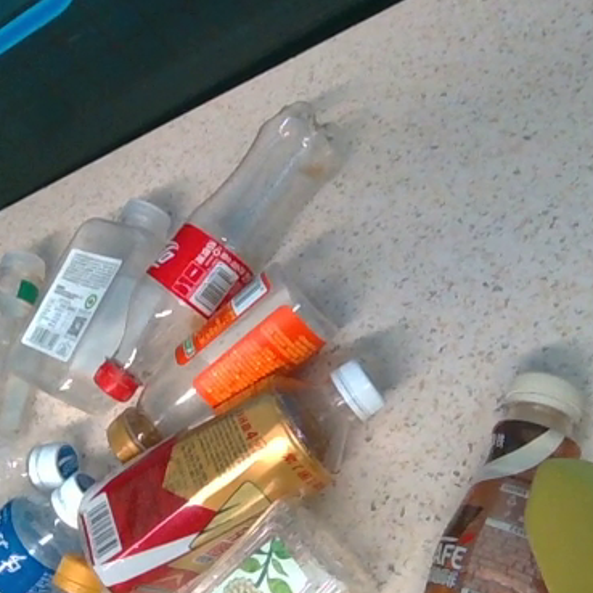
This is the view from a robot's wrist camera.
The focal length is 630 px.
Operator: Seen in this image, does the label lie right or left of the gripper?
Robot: left
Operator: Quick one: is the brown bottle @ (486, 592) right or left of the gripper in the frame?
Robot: right
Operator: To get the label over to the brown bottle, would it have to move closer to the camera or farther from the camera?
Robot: closer
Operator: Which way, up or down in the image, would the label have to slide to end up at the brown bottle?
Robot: down
